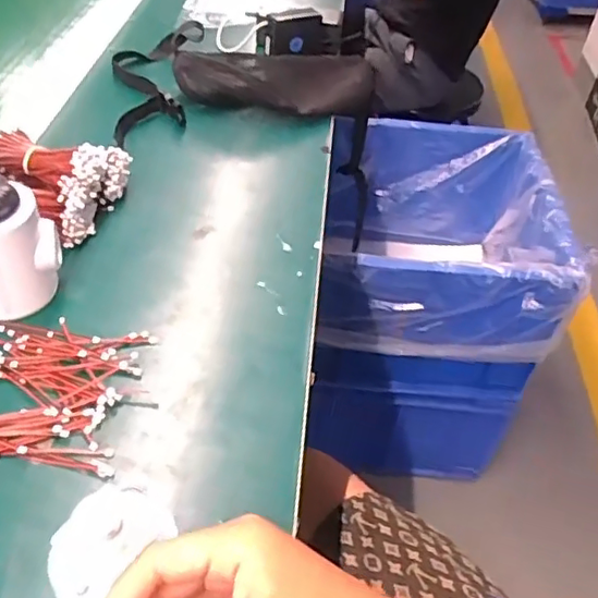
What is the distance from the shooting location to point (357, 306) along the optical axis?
94.0cm

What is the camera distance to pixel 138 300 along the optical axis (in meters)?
0.580

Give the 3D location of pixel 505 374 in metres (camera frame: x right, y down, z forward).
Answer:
(0.333, 0.121, 1.020)

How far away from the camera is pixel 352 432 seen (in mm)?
1188

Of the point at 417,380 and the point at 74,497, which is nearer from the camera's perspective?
the point at 74,497

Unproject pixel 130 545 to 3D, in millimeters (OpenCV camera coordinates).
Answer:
(-94, 136, 352)

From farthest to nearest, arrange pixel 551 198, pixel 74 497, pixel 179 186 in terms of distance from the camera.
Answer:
pixel 551 198 > pixel 179 186 > pixel 74 497

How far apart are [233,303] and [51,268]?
15.9 centimetres

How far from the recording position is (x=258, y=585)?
26.7 centimetres

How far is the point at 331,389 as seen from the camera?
1.090 metres

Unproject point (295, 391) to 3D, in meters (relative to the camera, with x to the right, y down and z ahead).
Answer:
(-0.003, 0.074, 0.508)

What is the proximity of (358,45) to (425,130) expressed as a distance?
25.8 cm

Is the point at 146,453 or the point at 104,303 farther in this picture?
the point at 104,303

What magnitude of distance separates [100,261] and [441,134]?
2.602ft

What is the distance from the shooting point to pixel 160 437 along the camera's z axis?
46.5 cm

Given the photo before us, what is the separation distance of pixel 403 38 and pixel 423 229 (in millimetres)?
450

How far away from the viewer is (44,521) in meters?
0.416

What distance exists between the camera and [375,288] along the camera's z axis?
0.913m

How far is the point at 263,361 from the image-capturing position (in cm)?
52.7

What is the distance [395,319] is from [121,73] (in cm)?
52.3

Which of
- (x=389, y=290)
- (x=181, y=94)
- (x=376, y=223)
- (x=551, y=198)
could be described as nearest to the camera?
(x=181, y=94)

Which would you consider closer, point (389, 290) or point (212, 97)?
point (212, 97)

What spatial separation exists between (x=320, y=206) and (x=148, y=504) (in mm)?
409
